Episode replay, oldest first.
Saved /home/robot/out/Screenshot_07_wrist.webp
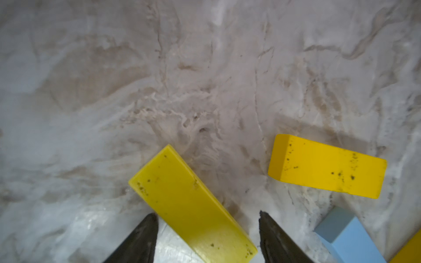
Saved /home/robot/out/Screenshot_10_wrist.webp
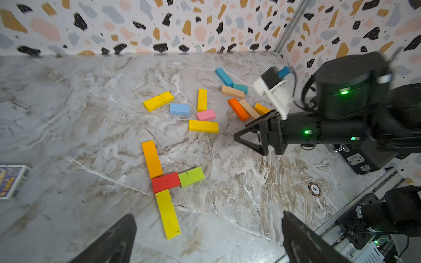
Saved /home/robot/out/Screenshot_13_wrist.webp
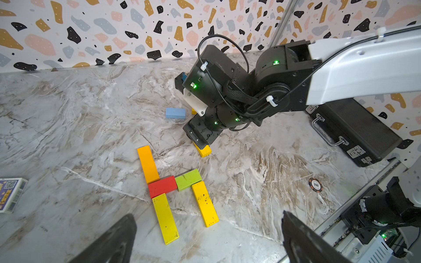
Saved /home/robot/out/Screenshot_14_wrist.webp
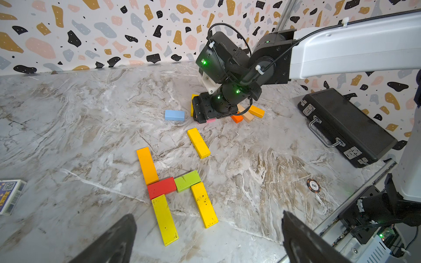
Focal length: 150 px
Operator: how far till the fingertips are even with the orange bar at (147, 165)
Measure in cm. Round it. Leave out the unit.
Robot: 23
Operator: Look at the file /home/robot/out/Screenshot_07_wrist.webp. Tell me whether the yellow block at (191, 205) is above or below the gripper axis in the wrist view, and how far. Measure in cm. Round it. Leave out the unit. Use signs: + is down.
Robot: -1
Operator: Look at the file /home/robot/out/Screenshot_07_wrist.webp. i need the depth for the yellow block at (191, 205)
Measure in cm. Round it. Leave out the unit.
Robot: 9
